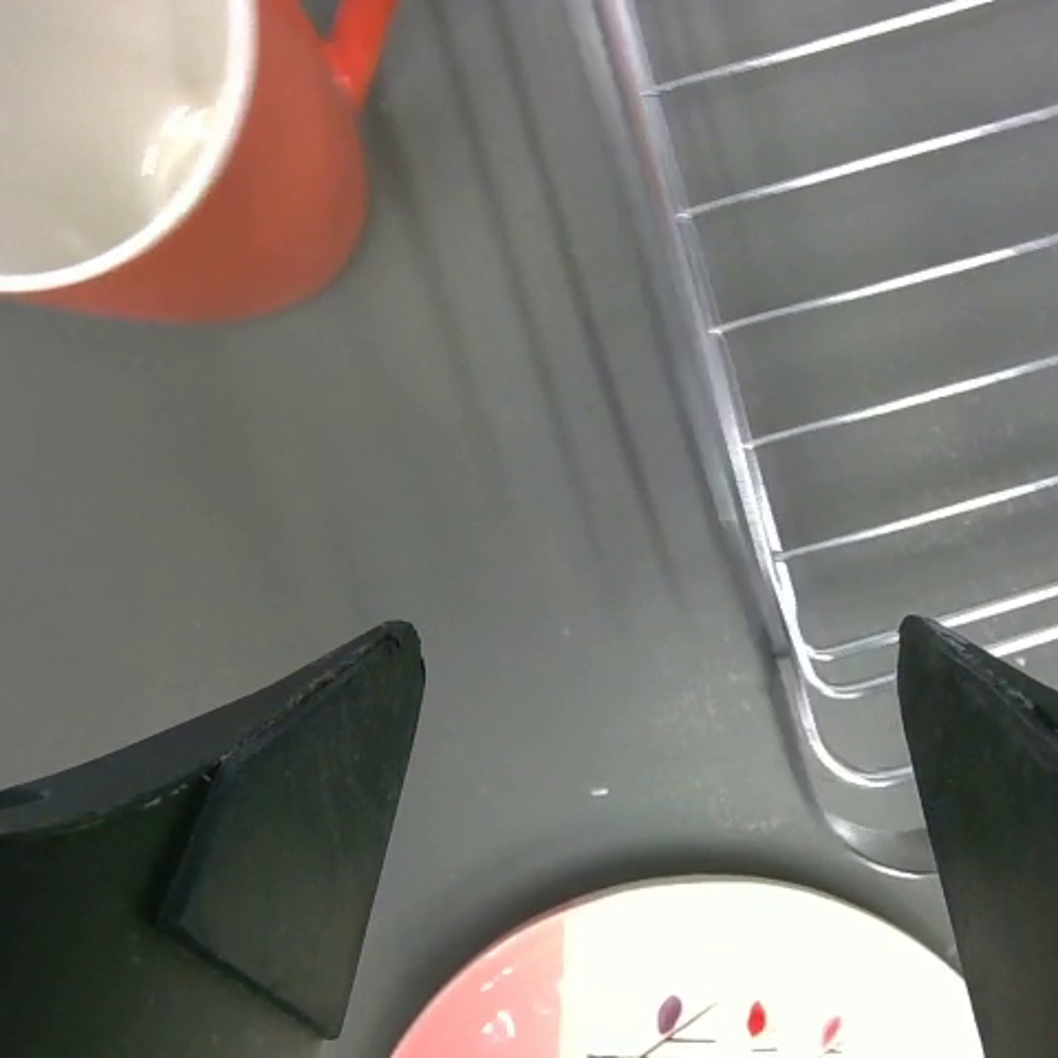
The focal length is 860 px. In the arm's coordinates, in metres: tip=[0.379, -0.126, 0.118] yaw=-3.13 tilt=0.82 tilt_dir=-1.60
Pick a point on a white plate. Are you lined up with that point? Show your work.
White plate: at (691, 968)
Where the gripper would land, going straight down: (646, 580)
Error right in the picture ≈ 0.013 m
Error up in the picture ≈ -0.114 m
Picture right, in the arm's axes = (cos(yaw), sin(yaw)) = (cos(-3.13), sin(-3.13)) = (-1.000, -0.012)
Picture up, in the arm's axes = (-sin(yaw), cos(yaw)) = (0.012, -1.000)
Move = error right × picture right + error up × picture up = 0.013 × (-1.000, -0.012) + (-0.114) × (0.012, -1.000) = (-0.014, 0.114) m
New position = tip + move = (0.379, -0.126) + (-0.014, 0.114) = (0.365, -0.012) m
Distance to move = √((-0.014)² + 0.114²) = 0.115 m
Lined up (within 0.02 m)? 0.115 ≥ 0.02, so no
